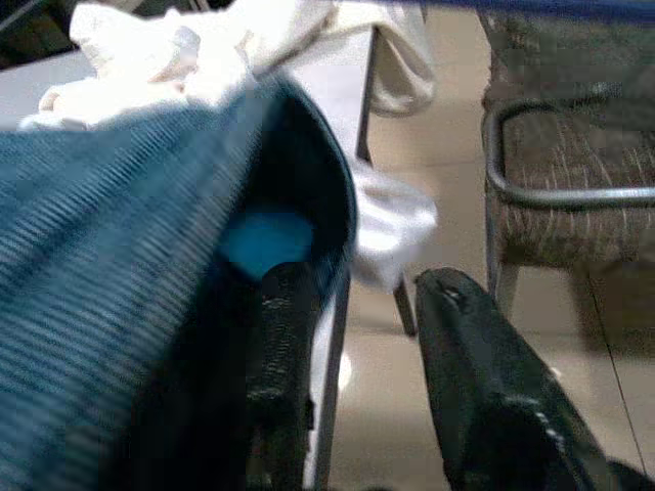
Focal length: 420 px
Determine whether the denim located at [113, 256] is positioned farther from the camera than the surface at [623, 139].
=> No
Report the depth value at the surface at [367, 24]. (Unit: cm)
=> About 34.8 cm from the camera.
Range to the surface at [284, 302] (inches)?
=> The depth is 2.9 in.
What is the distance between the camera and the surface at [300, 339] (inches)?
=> Roughly 2.6 in.
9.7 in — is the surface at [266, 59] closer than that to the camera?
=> No
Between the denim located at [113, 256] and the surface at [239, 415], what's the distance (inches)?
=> Estimated: 1.2 in.
